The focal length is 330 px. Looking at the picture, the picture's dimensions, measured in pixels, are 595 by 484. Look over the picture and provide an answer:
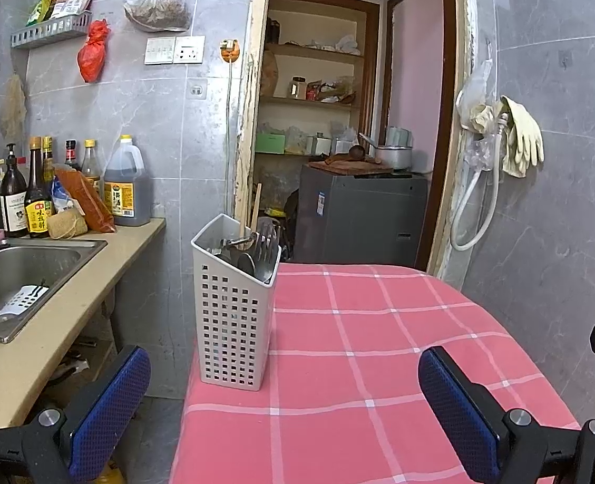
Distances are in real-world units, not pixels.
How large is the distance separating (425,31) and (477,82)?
778 mm

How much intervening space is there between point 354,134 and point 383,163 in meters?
0.66

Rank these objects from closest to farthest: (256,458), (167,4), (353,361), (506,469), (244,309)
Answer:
1. (506,469)
2. (256,458)
3. (244,309)
4. (353,361)
5. (167,4)

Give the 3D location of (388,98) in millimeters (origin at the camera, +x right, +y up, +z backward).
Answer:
(595, 938, -1918)

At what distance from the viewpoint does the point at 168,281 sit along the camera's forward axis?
976 millimetres

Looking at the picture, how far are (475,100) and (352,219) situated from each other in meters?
0.72

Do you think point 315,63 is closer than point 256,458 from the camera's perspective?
No

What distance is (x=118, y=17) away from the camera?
68.9 centimetres

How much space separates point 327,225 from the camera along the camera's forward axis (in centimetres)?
139.1

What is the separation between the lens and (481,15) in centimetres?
81.7

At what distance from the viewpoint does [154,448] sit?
87.0 cm

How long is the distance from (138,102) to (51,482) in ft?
3.18

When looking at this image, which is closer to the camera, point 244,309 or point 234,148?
point 244,309

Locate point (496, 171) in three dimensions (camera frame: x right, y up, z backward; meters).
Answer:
(0.617, 0.222, -0.853)

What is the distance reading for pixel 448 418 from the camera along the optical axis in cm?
8.0

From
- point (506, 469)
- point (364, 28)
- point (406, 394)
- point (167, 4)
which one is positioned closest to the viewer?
point (506, 469)

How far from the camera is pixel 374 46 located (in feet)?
6.29

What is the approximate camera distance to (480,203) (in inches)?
39.89

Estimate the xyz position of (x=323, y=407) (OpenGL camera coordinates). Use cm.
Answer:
(2.9, -17.5, -31.3)

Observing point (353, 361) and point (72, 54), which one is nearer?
point (353, 361)

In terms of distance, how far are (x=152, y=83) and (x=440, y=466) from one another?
3.363 feet

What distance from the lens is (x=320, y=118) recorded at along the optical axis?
220.8 cm

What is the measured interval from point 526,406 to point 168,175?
0.97m
